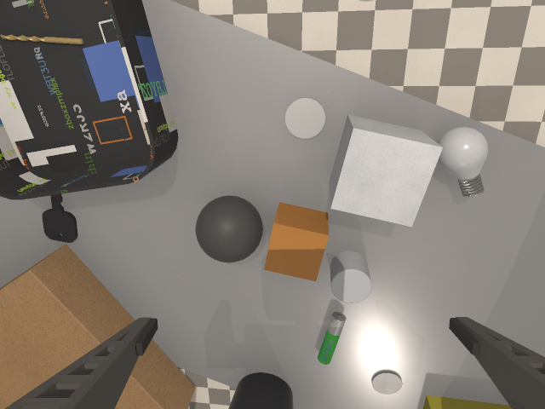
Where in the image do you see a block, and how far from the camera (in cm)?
(297, 241), 21.6 cm

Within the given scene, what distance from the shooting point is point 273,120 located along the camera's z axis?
224mm

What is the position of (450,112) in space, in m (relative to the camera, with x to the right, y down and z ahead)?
(0.103, -0.054, 0.209)

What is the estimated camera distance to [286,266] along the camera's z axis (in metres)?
0.224

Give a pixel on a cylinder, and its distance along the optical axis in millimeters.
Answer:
(350,277), 231 millimeters

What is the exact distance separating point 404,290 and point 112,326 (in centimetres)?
22.1

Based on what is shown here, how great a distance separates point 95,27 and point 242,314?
0.219 metres

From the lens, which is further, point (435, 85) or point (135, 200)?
point (135, 200)

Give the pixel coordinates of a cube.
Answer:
(381, 170)

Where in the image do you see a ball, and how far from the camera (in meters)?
[229, 228], 0.211 meters

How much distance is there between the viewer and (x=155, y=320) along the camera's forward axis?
124 mm

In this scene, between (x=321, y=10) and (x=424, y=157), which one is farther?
(x=321, y=10)

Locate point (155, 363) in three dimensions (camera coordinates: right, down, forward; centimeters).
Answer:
(-9.6, 13.0, 29.5)

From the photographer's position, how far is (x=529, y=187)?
220 mm

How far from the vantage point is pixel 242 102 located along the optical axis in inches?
8.75

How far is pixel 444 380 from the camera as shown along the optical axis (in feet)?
0.931

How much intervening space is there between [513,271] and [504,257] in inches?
0.49

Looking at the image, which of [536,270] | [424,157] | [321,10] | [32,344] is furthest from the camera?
[32,344]

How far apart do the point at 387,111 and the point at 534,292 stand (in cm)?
16.2

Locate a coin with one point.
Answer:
(305, 118)

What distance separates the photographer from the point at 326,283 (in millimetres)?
264

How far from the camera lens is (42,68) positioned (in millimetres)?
227

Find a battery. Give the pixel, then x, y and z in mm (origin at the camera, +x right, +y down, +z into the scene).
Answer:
[331, 337], at (44, 99, 269)
